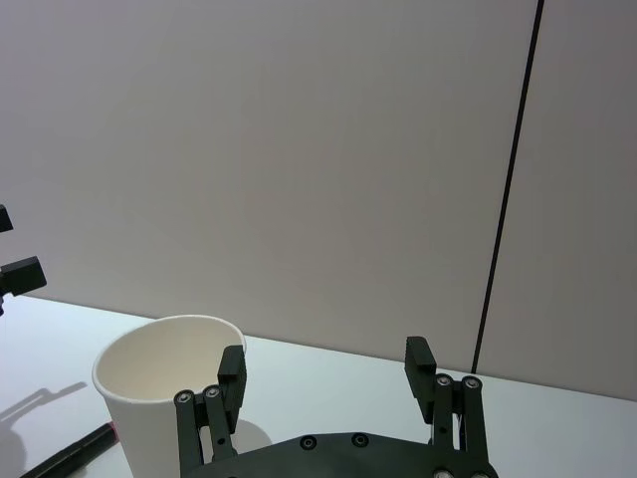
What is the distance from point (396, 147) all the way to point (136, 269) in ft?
1.107

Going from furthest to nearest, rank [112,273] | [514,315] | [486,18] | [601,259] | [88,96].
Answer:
[112,273] → [88,96] → [514,315] → [601,259] → [486,18]

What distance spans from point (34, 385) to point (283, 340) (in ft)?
0.813

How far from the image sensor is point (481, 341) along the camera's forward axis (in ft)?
1.236

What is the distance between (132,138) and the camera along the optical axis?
1.330 feet

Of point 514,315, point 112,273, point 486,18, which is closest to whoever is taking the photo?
point 486,18

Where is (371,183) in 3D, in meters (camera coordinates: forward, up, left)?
(0.349, 0.050, -0.050)

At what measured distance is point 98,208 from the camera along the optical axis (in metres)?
0.456

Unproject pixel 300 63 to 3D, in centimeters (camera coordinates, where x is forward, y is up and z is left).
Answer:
(32.8, 14.8, 1.3)

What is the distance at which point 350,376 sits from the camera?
1.278 ft

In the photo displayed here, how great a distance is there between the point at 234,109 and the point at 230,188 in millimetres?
78

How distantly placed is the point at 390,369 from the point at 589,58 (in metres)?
0.311

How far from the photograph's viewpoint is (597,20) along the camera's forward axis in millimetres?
261

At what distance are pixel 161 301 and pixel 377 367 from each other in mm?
270

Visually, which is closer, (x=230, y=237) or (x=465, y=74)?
(x=465, y=74)

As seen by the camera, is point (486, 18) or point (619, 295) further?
point (619, 295)

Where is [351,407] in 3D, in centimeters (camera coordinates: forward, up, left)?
(35.3, -15.2, -3.2)

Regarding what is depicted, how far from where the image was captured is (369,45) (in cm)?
30.7

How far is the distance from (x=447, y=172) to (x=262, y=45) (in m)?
0.190

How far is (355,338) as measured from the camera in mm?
417

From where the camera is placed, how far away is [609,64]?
0.267 metres

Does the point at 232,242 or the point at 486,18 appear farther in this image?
the point at 232,242

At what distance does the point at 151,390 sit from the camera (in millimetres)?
267
